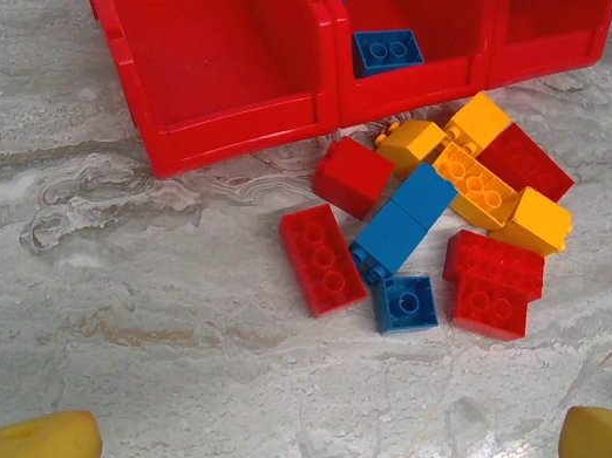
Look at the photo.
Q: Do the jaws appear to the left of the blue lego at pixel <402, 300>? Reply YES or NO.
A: YES
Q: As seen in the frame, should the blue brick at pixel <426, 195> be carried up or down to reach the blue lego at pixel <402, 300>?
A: down
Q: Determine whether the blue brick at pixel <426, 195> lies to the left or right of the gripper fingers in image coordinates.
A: right
